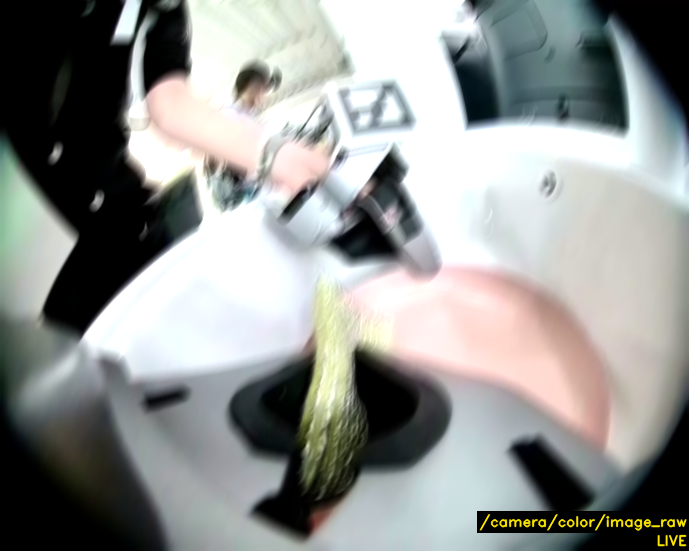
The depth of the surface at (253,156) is 12.7 cm.
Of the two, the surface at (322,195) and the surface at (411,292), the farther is the surface at (411,292).
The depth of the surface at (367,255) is 18.0 cm.
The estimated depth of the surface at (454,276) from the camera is 15.3 cm.
